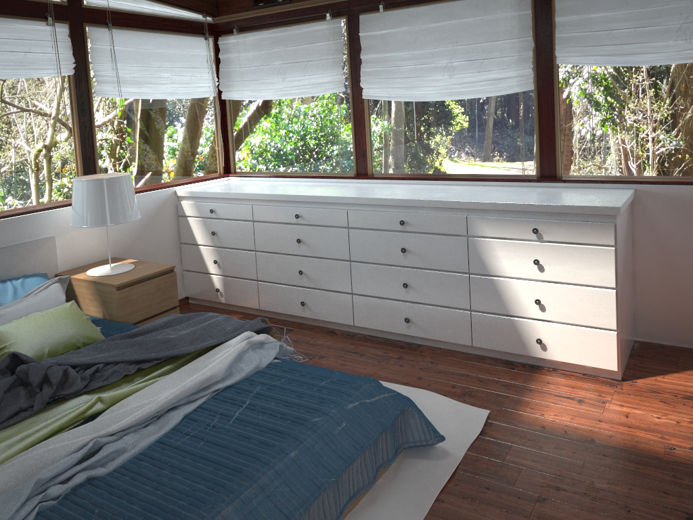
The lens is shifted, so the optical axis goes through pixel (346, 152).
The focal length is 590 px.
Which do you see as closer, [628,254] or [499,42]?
[628,254]

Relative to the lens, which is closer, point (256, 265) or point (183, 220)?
point (256, 265)

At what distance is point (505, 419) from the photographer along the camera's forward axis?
264cm

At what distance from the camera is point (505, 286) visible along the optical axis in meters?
3.18

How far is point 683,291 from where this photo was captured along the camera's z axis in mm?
3252

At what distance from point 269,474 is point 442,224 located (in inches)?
69.9

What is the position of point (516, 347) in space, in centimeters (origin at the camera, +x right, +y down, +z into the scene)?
(91, 105, 318)

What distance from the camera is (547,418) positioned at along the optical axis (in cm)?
264

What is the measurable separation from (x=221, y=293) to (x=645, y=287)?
2.80 metres

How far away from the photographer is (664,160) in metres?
3.35

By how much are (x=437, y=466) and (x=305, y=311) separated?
1.74 meters

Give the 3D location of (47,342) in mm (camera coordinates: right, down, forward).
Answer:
(-1394, 883, 2755)

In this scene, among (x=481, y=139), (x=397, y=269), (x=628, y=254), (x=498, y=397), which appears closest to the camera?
(x=498, y=397)

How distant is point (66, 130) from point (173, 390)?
2.30 meters

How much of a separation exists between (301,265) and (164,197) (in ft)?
4.07

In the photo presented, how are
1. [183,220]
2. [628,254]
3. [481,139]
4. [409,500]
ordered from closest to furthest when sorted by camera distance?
1. [409,500]
2. [628,254]
3. [481,139]
4. [183,220]

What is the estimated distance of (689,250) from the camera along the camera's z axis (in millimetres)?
3219

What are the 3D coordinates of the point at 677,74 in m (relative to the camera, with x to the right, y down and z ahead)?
(1.84, -0.43, 3.28)

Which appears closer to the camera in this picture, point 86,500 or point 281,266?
point 86,500

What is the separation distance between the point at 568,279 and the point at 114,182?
259cm

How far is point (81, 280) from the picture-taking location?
3496 mm

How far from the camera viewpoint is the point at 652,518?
1978 mm

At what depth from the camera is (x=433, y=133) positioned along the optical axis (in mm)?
4091
